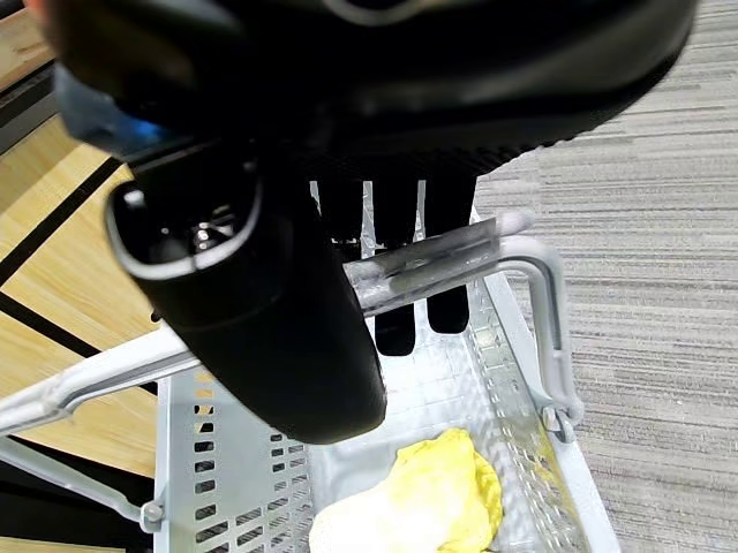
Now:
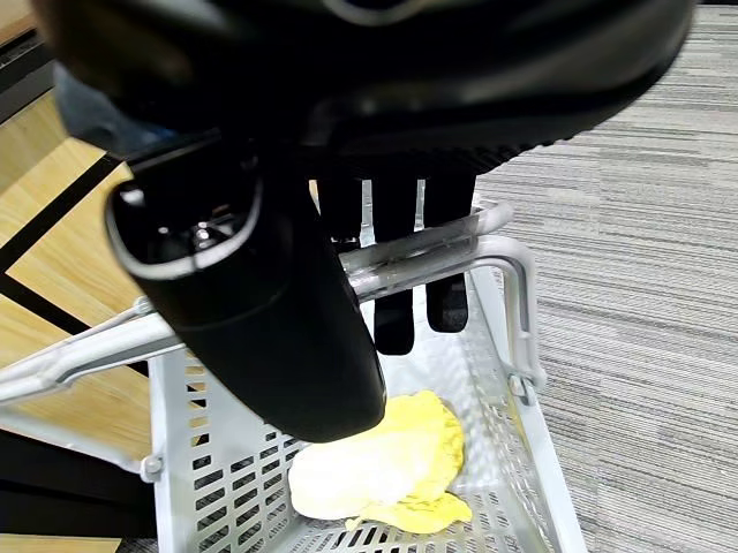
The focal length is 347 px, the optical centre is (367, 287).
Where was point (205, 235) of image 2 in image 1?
on the gripper
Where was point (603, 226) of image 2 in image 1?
[546, 205]
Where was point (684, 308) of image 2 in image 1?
[623, 264]
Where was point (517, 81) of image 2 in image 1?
on the gripper
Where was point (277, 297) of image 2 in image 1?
on the gripper
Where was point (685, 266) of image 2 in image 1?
[620, 228]
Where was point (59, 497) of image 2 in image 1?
[61, 497]
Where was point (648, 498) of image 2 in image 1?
[609, 433]
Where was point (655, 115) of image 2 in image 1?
hidden
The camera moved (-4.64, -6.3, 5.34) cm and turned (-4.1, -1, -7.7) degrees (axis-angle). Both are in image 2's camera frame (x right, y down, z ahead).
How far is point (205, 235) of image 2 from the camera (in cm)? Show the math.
Match in image 1: it moves with the camera, so can't triangulate
Estimated depth ≈ 5.8 cm
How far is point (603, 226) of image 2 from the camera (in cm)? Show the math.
Match in image 1: (546, 205)
Lens distortion: small
Corrected for the turn = (546, 205) rotated by (4.1, 1, 7.7) degrees = (568, 203)
Parallax in x = 568 − 603 = -35 px
Pixels from centre = 568 − 367 = 201 px
Depth = (focal length × move right − pixels from centre × move ahead) / parallax = (347 × (-4.64) − 201 × 5.34) / (-35) = (-1610.08 − 1073.34) / (-35) = -2683.42 / (-35) = 76.7 cm
